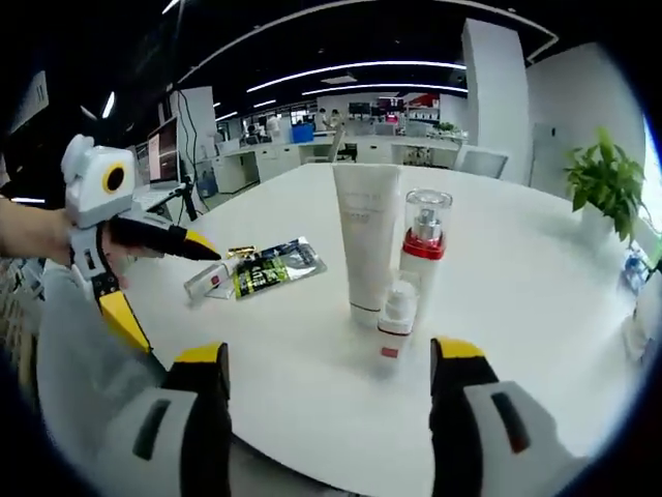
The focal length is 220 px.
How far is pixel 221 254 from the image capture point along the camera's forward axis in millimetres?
445

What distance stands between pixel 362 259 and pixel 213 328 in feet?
0.765

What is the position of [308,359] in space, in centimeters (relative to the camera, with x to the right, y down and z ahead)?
(-2.3, 12.8, 22.4)

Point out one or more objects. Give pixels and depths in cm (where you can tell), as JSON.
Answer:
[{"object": "white table", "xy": [517, 260]}, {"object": "clear cap", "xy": [394, 321]}, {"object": "potted plant", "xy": [605, 182]}, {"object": "tall white tube", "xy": [366, 249], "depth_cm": 20.2}]

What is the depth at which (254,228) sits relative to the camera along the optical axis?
0.536m

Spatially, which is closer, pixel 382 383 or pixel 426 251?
pixel 426 251

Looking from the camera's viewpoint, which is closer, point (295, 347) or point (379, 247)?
point (379, 247)

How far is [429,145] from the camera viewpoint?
6.687ft

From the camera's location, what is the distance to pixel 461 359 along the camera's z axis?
0.251ft

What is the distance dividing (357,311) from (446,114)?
5.914 m

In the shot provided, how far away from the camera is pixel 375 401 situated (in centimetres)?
17.3

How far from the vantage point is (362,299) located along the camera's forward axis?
0.234 meters

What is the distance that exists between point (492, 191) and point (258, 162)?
2960mm

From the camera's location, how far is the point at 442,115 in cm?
418.4

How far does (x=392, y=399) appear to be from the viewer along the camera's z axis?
0.171 m

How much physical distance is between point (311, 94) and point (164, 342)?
6240 mm

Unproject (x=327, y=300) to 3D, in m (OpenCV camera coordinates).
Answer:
(-0.003, 0.076, 0.304)
